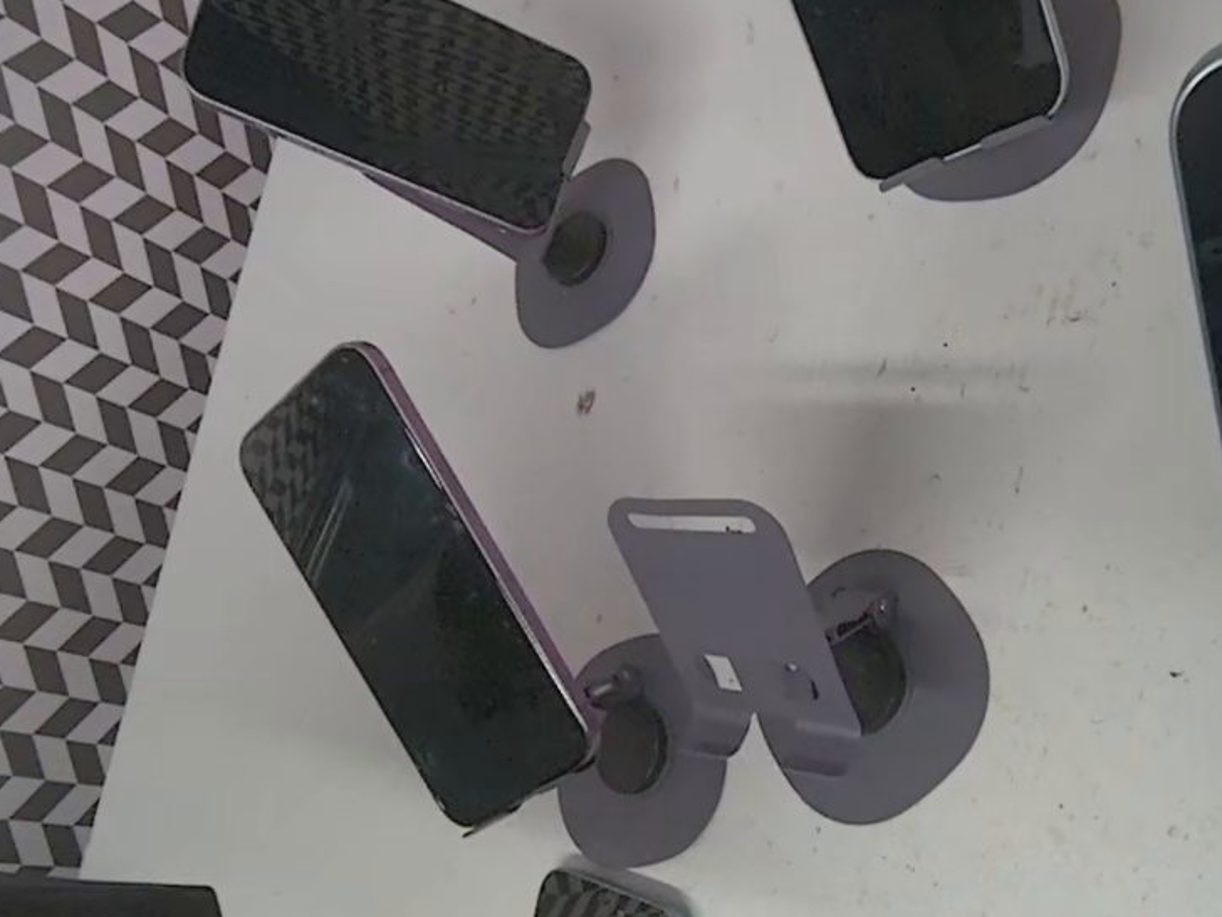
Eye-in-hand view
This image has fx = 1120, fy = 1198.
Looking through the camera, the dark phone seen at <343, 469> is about thirty-seven centimetres away.
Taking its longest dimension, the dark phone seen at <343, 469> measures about fifteen centimetres.
